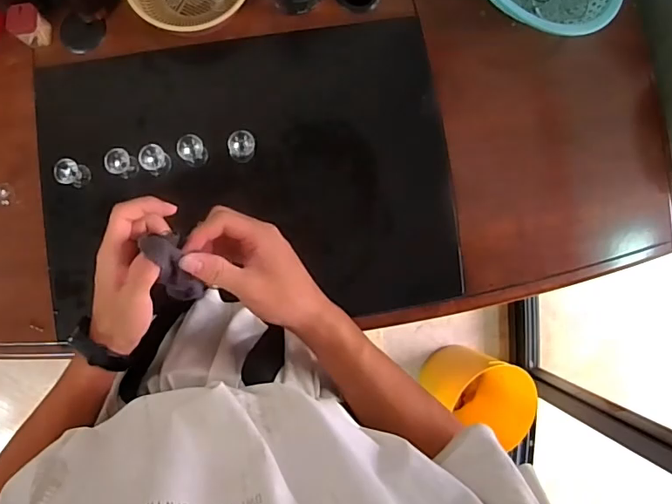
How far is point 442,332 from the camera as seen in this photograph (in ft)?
4.891

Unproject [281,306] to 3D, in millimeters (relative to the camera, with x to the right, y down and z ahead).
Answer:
(-42, 43, 422)

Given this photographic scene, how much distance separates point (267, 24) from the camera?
26.05 inches

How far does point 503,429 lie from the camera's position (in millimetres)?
1278

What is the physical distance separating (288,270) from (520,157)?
17.39 inches

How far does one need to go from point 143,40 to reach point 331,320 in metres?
0.455

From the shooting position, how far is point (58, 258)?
62.5cm

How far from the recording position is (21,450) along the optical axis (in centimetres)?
37.3

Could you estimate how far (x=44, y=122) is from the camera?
0.624 m

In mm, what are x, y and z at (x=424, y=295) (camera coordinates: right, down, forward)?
(118, 58, 701)

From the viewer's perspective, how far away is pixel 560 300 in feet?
5.397

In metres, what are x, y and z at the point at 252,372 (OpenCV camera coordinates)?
(-0.064, 0.099, 0.432)

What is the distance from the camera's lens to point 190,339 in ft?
1.566

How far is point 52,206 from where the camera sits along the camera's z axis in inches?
24.48
